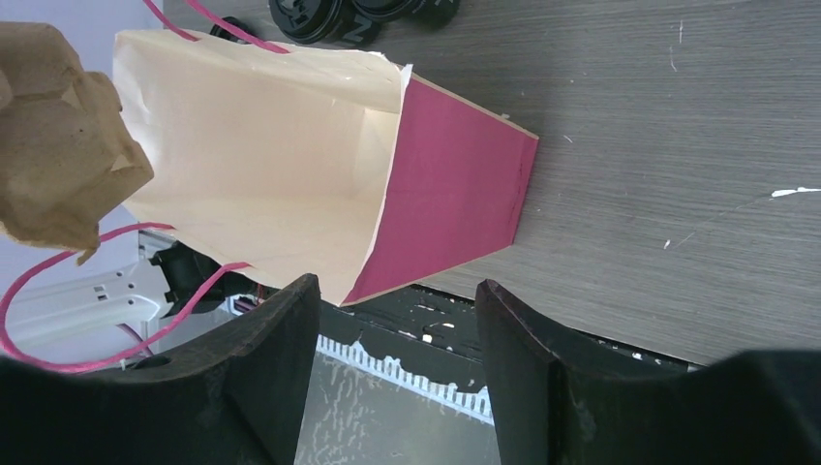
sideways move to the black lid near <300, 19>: 9.5 centimeters left
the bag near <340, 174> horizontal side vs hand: left
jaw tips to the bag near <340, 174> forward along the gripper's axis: 29.1 centimeters
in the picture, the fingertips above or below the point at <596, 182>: below
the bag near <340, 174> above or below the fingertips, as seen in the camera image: above
